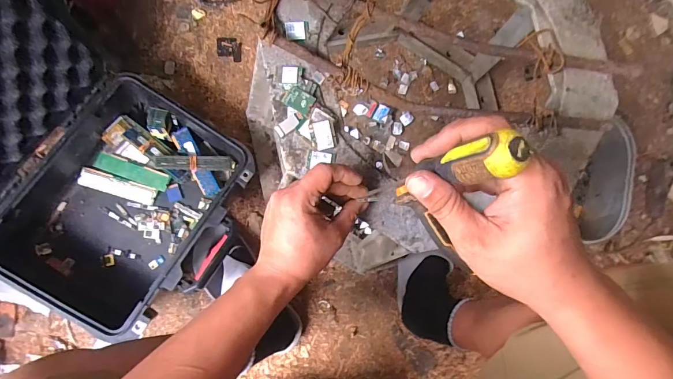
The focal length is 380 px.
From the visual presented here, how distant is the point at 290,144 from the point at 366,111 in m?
0.406

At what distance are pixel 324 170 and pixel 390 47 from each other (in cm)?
56.2

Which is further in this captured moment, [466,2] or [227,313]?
[466,2]

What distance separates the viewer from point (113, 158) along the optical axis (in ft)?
2.263

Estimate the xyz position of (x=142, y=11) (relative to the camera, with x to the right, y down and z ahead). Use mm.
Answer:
(-395, -362, 763)

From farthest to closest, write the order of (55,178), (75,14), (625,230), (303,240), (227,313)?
(625,230) → (75,14) → (55,178) → (303,240) → (227,313)

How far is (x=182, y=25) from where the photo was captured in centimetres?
76.7

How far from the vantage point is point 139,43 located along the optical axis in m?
0.749

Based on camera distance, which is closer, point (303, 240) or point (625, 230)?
point (303, 240)

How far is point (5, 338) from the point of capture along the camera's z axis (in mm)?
654

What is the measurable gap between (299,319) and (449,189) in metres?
0.562

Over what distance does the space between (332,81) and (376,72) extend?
0.408 meters

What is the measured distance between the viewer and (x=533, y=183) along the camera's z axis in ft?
0.671

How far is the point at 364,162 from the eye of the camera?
40.5 centimetres

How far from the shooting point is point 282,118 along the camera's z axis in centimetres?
40.2

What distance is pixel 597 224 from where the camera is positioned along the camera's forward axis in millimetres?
716

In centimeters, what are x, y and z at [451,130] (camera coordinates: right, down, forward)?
(7.0, -3.6, 22.8)

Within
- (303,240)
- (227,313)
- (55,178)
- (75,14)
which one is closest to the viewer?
(227,313)

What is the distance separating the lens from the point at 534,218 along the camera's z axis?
8.02 inches

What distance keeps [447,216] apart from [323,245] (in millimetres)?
141

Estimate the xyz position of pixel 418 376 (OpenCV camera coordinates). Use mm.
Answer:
(162, 370, 743)

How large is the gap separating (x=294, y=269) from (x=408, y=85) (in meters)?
0.581
